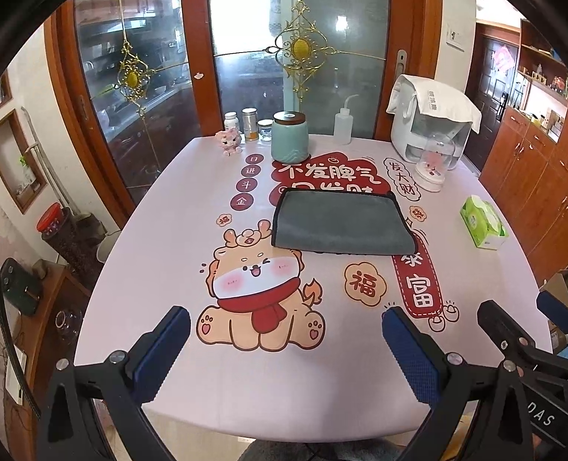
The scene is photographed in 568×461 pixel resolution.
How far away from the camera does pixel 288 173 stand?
624mm

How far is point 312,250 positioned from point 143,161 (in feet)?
3.42

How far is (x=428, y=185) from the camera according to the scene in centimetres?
56.9

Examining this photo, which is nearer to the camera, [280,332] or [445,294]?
[280,332]

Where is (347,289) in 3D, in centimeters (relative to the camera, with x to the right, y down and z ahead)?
(11.1, 10.2, 38.3)

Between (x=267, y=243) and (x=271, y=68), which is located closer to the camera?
(x=267, y=243)

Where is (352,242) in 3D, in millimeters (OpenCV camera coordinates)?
(131, 21, 427)

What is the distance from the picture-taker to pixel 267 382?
0.28 meters

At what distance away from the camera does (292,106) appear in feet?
2.53

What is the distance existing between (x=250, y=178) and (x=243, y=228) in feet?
0.62

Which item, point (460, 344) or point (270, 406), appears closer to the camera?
point (270, 406)

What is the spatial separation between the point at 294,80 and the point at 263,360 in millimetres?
828

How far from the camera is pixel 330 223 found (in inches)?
18.55

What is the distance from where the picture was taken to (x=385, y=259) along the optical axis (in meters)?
0.42

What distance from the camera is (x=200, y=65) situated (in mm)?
619

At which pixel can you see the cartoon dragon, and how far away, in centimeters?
(259, 286), 39.2 centimeters

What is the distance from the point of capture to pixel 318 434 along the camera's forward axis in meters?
0.22

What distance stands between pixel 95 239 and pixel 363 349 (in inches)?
66.63

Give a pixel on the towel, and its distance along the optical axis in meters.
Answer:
[341, 224], 0.469 meters
